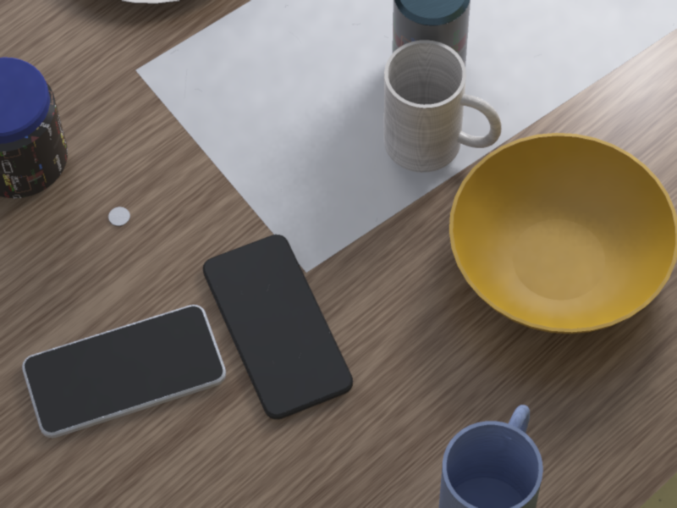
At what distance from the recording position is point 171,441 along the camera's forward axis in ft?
5.018

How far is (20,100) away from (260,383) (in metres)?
0.311

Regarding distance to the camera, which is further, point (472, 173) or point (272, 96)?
point (272, 96)

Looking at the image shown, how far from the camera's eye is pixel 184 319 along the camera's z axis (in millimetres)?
1574

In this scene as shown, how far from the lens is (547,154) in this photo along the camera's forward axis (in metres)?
1.613

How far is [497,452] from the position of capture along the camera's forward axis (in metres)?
1.459

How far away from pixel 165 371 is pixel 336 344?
143 mm

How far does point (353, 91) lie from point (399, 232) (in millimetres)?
151

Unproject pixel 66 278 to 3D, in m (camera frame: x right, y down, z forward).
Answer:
(-0.232, 0.021, 1.604)

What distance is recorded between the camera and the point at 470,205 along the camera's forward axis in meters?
1.591

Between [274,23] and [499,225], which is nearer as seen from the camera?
[499,225]

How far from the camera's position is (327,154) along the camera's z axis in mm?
1661

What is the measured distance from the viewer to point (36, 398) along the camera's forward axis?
1.541m

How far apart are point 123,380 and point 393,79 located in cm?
34.5

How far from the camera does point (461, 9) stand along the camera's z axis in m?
1.587

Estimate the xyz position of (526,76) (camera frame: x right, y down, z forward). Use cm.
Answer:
(17.0, -16.0, 169.8)

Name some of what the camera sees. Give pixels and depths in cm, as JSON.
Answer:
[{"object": "phone", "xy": [277, 327], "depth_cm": 156.9}]
